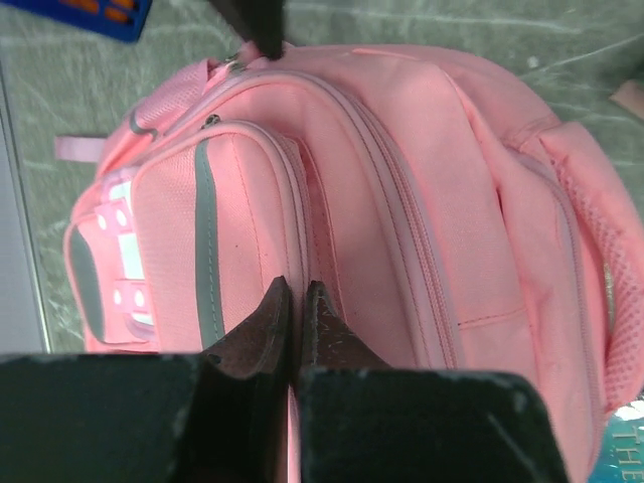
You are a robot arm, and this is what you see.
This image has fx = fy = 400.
how far away is the bag seen at (423, 201) from the camera in this shot
Report lengths in centimeters. A rough figure will do. Format: JSON
Answer: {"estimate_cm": 16}
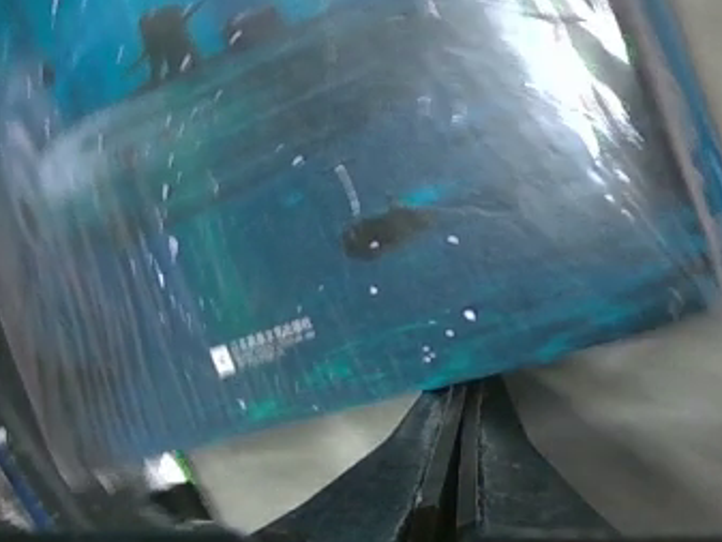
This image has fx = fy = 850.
how far away is the book seen at (294, 97) from the camera in this shot
Report lengths in centimeters. A rough figure will do. Format: JSON
Answer: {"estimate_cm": 14}
